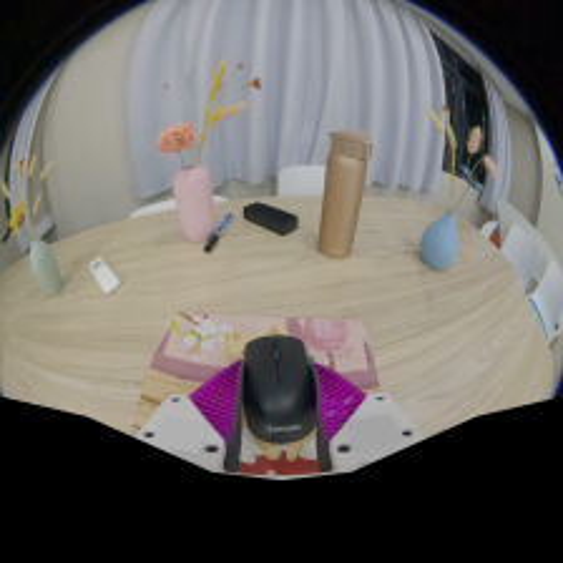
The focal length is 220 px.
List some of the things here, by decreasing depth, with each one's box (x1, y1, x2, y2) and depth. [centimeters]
- white chair: [276, 166, 327, 196], 88.1 cm
- black case: [244, 201, 299, 236], 41.4 cm
- blue pen: [204, 214, 234, 254], 38.6 cm
- blue vase: [420, 211, 457, 269], 32.9 cm
- pink vase: [173, 166, 216, 241], 32.3 cm
- white remote control: [88, 256, 121, 294], 30.1 cm
- brown tumbler bottle: [317, 131, 372, 259], 27.8 cm
- orange flower: [156, 123, 196, 153], 24.6 cm
- pink floral mouse pad: [151, 312, 380, 390], 23.4 cm

